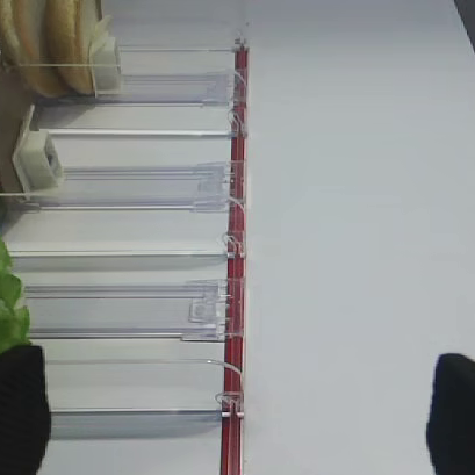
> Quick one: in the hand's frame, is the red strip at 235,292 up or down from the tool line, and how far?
down 75 mm
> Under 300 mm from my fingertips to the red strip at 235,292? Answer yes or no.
yes
